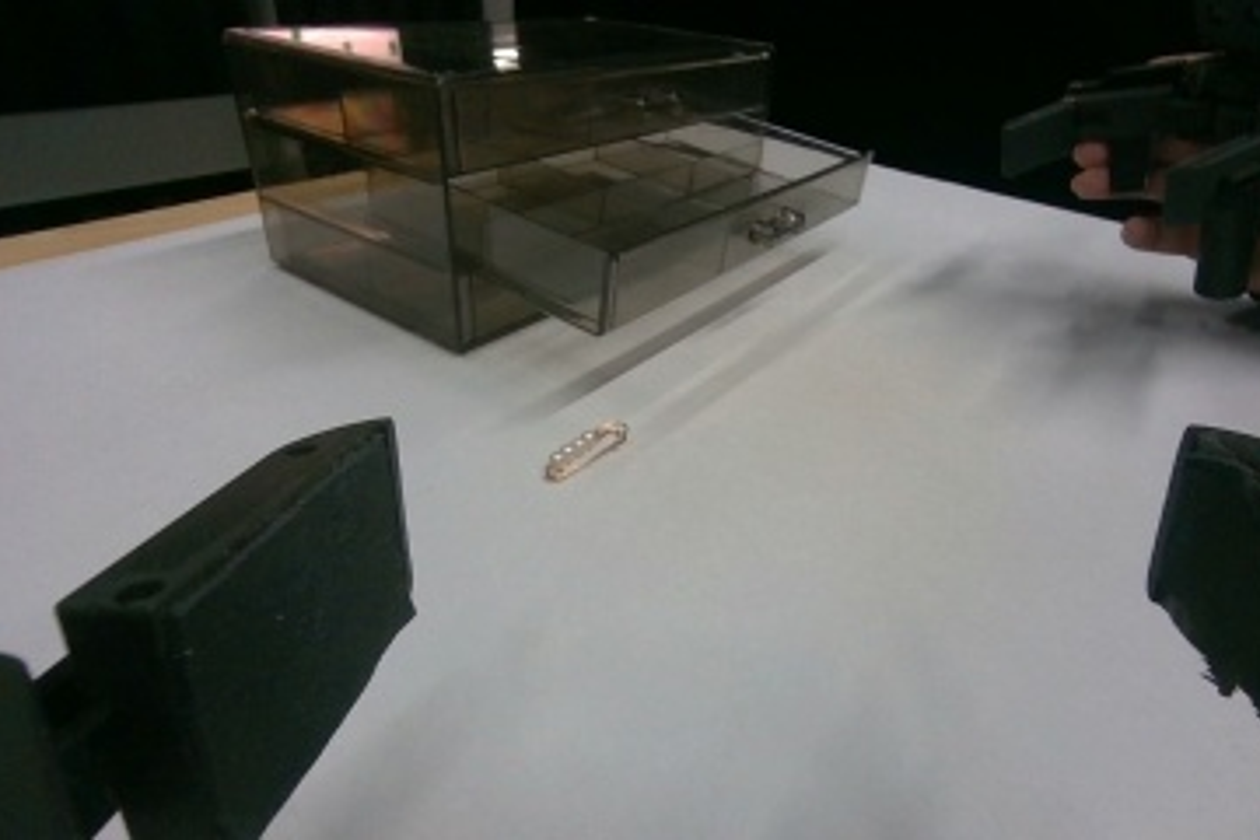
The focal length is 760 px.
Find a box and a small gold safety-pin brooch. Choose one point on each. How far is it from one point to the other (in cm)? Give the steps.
Box: at (523, 169), depth ≈ 29.8 cm
Small gold safety-pin brooch: at (607, 435), depth ≈ 27.0 cm
Offset in the image plane ≈ 11.1 cm
Depth offset = 29.8 − 27.0 = 2.8 cm
Distance = √(offset in the image plane² + depth offset²) = √(11.1² + 2.8²) = 11.4 cm
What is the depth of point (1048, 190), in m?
0.633
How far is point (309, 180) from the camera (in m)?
0.320
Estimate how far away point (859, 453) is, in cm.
27.7
